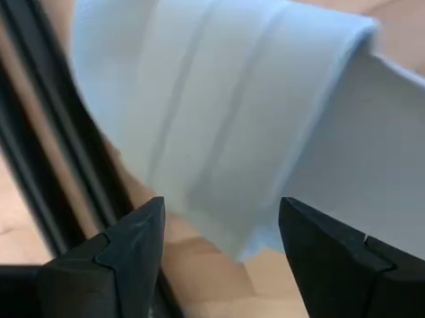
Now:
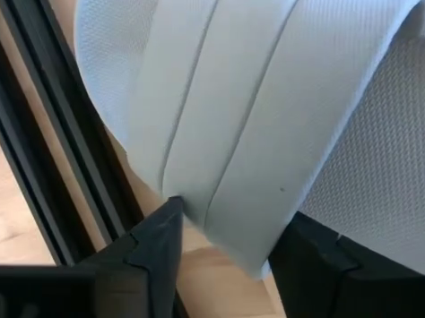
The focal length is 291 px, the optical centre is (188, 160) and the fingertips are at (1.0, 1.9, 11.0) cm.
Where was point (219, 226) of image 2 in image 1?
[206, 215]
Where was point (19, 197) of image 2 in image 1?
[14, 194]
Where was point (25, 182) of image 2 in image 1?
[22, 180]
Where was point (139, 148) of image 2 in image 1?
[132, 147]
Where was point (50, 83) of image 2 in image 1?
[46, 86]
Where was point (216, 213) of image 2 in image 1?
[203, 204]
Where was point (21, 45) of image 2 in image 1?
[17, 49]
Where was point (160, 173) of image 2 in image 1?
[152, 167]
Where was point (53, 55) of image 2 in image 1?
[49, 59]
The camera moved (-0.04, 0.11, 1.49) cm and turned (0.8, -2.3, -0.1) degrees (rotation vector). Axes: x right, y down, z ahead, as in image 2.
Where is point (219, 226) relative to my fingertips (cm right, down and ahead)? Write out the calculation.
Match in image 1: (206, 215)
Lens distortion: small
With the camera's turn undone = (206, 215) rotated by (-0.8, 2.3, 0.1) degrees = (218, 219)
Shift in y = 219 - 226 = -7 px, too small to triangulate
Depth by eye: about 9.9 cm
Right of the camera = (x - centre x) * depth / focal length = (219 - 188) * 9.9 / 291 = 1.1 cm
Down from the camera = (y - centre y) * depth / focal length = (226 - 160) * 9.9 / 291 = 2.2 cm
Offset = (right, down, depth) - fingertips = (1.1, 2.2, 9.9) - (1.0, 1.9, 11.0) = (0.1, 0.3, -1.1) cm
Between the fingers? yes
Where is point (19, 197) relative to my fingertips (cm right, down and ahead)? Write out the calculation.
Match in image 1: (14, 194)
Lens distortion: small
With the camera's turn undone = (14, 194) rotated by (-0.8, 2.3, 0.1) degrees = (29, 197)
Shift in x = 29 - 19 = 10 px
Pixels from centre = 29 - 188 = -159 px
Depth = (focal length * move right - pixels from centre * move ahead) / shift = (291 * (-0.04) - (-159) * 1.49) / 10 = (-11.64 - (-236.91)) / 10 = 225.27 / 10 = 22.5 cm
Right of the camera = (x - centre x) * depth / focal length = (19 - 188) * 22.5 / 291 = -13.1 cm
Down from the camera = (y - centre y) * depth / focal length = (197 - 160) * 22.5 / 291 = 2.9 cm
Offset = (right, down, depth) - fingertips = (-13.1, 2.9, 22.5) - (1.0, 1.9, 11.0) = (-14.1, 1.0, 11.5) cm
Between the fingers? no
